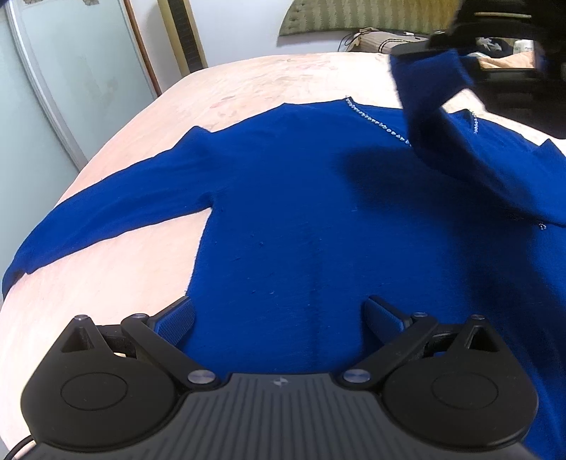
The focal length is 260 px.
Operator: Which of the peach bedspread seen at (247, 84) or the spot at (267, 292) is the shorter distance from the camera?
Robot: spot at (267, 292)
Operator: Measure the straight-line distance from the green headboard seen at (353, 17) to the royal-blue sweater seen at (301, 212). Give it in centimetres. A rough figure will do. Just the number.
Robot: 138
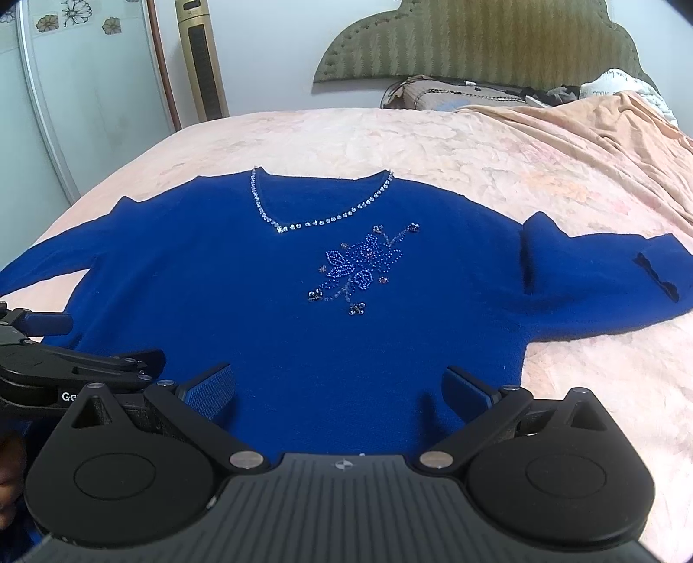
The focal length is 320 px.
Operator: Which of the headboard seen at (476, 38) or the beaded flower seen at (363, 263) is the shorter distance from the camera?
Robot: beaded flower
Operator: Measure the straight-line distance from the spot at (352, 432) to the tower fan seen at (201, 60). Give it in centimetres. A rough figure will do. Just the number.
Robot: 138
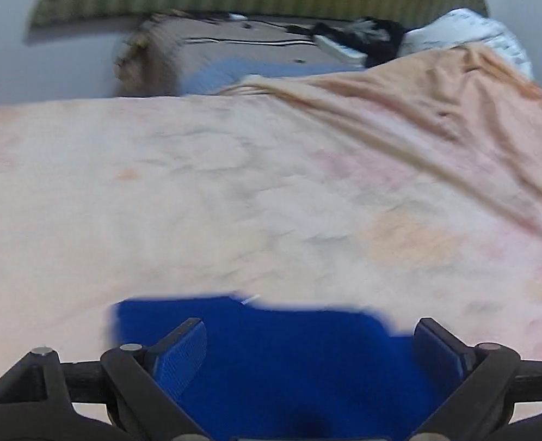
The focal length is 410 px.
Operator: Which of the pink sheet seen at (262, 192) or the spot at (223, 18) is the shorter distance from the camera?
Robot: pink sheet seen at (262, 192)
Operator: Measure the straight-line distance from the spot at (527, 208) to the blue garment seen at (305, 377). Give it in centimetres. A rough figure will do. Just the number.
Robot: 37
